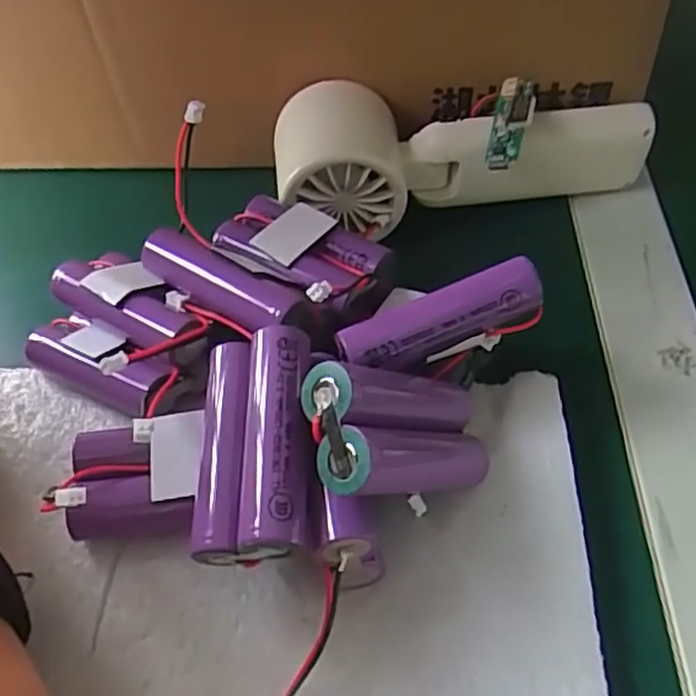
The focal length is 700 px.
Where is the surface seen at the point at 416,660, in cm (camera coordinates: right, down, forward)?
(2.0, 8.9, 20.1)

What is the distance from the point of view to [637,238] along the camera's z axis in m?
0.317

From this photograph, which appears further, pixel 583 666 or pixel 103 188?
pixel 103 188

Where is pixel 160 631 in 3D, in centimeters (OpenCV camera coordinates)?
(-5.5, 8.3, 20.7)

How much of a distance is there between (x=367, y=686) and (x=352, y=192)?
0.626ft

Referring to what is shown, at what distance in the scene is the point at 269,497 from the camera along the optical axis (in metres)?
0.185

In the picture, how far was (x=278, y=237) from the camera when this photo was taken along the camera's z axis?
27.3 centimetres

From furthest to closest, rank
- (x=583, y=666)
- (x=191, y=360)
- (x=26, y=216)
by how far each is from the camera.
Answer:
(x=26, y=216) > (x=191, y=360) > (x=583, y=666)

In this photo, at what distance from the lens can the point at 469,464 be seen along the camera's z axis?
22.5cm

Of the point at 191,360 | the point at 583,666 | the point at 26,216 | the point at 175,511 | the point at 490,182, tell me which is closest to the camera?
the point at 583,666

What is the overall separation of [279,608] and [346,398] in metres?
0.074

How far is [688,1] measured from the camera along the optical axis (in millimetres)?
594

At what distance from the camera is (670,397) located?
267 mm

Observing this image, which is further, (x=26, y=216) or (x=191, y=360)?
(x=26, y=216)

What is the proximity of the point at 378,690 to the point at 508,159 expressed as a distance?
0.207m

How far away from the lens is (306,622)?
0.209 metres

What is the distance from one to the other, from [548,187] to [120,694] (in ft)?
0.872

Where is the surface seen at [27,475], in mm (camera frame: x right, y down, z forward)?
(-111, 44, 244)

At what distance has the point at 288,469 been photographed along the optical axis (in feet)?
0.625

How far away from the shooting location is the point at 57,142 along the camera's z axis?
0.357m

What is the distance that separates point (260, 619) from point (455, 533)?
0.213ft

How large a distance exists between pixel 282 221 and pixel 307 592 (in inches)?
5.52

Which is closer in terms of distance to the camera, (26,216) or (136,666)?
(136,666)
